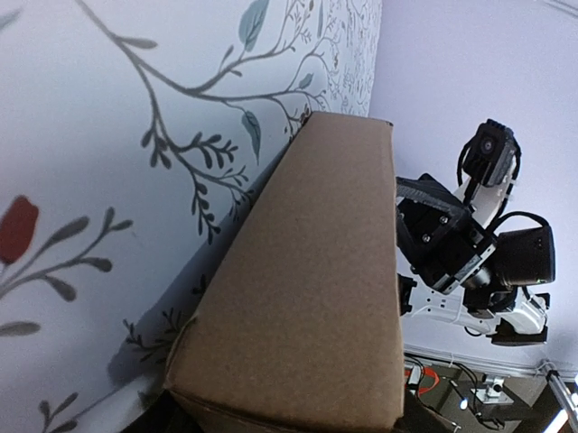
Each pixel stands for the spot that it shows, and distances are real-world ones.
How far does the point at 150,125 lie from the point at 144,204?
1.8cm

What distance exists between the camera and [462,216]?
22.1 centimetres

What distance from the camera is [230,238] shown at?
118 millimetres

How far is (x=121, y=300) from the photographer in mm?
64

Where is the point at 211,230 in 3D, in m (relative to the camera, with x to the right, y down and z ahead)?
(-0.025, 0.006, 0.102)

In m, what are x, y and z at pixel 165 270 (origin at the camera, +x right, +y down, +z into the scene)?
(-0.033, 0.016, 0.080)

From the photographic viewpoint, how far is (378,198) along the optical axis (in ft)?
0.383

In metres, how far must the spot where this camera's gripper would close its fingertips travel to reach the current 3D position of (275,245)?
0.042

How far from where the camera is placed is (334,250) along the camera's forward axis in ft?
0.310

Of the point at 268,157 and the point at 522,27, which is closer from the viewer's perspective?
the point at 268,157

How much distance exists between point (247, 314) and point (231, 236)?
0.047 meters

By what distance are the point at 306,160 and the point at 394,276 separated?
0.072 m

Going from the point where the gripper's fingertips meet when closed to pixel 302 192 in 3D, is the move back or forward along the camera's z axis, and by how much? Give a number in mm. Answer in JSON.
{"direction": "forward", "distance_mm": 26}

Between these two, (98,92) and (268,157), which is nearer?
(98,92)

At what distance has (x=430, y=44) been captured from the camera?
61.5 centimetres

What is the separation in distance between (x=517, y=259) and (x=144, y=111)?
1.041ft

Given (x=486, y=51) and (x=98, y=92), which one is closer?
(x=98, y=92)

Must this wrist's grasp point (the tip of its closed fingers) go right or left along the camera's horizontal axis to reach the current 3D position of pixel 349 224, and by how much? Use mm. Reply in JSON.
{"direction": "right", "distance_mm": 21}

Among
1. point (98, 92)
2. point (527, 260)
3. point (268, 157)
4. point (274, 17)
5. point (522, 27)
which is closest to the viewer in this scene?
point (98, 92)

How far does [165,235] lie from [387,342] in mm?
63

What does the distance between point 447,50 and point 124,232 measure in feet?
2.610

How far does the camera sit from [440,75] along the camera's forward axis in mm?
622

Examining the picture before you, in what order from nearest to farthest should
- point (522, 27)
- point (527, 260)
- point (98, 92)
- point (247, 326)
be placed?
point (98, 92) → point (247, 326) → point (527, 260) → point (522, 27)

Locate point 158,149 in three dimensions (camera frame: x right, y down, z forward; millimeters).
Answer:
(-30, -15, 68)

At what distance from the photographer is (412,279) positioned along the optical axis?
512mm

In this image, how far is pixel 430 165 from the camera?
666mm

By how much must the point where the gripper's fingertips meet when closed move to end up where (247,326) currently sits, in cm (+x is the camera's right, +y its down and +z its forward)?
(-1.0, -2.4, -2.0)
